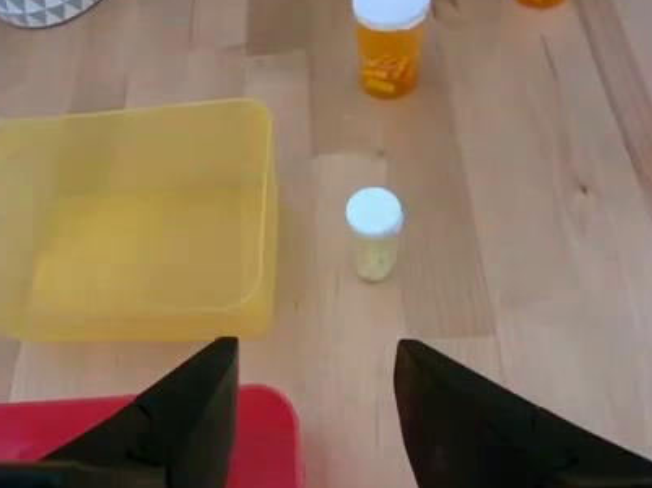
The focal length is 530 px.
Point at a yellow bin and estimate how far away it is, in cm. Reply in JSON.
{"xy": [109, 236], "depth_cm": 34.9}
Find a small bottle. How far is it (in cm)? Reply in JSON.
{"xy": [373, 212], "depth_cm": 25.6}
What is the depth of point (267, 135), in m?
0.30
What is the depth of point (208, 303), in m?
0.32
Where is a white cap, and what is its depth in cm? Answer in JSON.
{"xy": [399, 12], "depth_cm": 30.5}
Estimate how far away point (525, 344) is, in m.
0.28
